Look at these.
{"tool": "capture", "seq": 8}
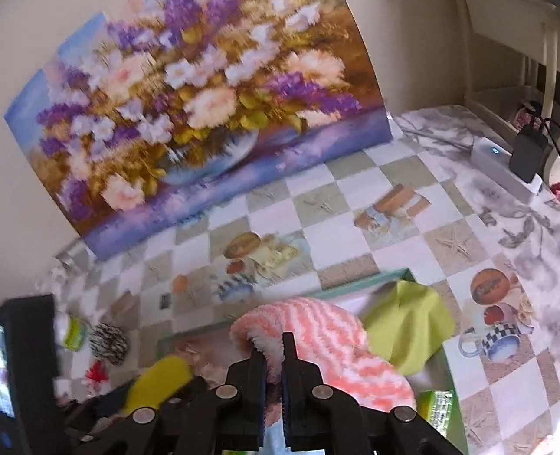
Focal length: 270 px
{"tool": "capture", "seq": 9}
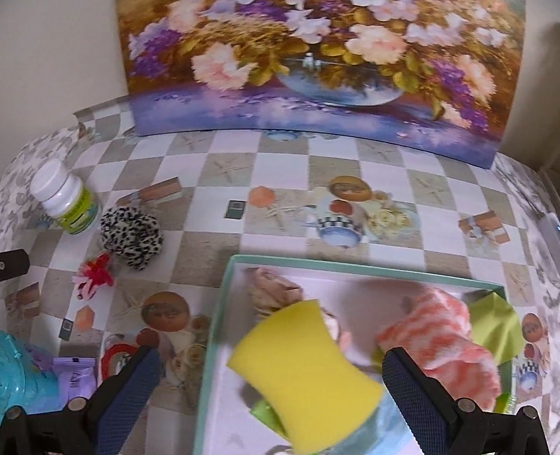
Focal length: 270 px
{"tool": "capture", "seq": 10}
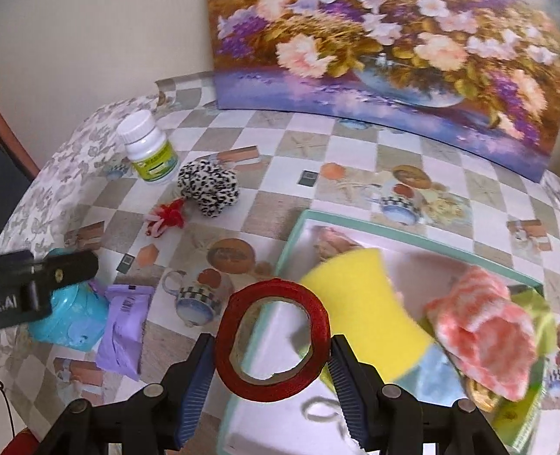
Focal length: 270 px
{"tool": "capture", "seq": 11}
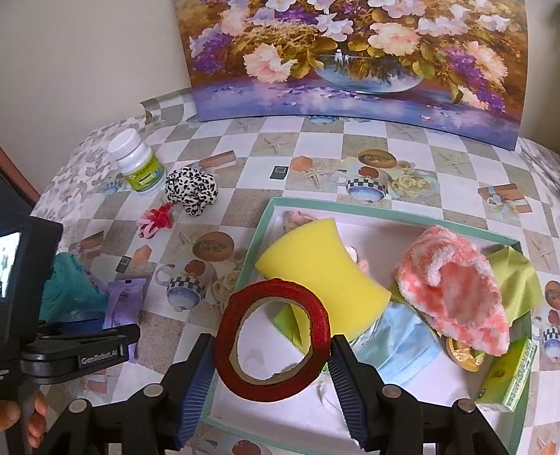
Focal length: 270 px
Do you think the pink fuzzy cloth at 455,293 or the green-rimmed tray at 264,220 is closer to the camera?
The pink fuzzy cloth
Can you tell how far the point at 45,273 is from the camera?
11.3 centimetres
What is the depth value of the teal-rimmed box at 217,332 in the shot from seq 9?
20.0 centimetres
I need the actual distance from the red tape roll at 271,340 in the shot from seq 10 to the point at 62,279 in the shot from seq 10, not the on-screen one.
17.5 centimetres
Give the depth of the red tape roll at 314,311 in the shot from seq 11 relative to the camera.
11.1 centimetres
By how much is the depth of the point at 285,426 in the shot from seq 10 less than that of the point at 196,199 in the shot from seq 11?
15.4 centimetres
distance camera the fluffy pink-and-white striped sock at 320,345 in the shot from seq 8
12.4 centimetres
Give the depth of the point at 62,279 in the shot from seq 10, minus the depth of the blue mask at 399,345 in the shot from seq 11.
-8.3 centimetres
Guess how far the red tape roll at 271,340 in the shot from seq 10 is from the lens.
21.8 centimetres
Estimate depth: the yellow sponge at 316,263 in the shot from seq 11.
20.2 centimetres
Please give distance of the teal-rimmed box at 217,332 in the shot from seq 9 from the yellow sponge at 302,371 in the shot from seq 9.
8.3 centimetres
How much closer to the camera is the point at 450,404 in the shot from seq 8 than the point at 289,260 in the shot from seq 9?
9.6 centimetres
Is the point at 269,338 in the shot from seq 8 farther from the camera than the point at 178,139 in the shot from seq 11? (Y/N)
N
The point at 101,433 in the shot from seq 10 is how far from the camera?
4.8 centimetres
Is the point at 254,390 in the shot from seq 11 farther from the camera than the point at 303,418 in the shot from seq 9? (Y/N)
N
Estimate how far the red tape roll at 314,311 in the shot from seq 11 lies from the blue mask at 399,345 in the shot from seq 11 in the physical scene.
12.3 centimetres
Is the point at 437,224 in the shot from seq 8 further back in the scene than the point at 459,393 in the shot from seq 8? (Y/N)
Y
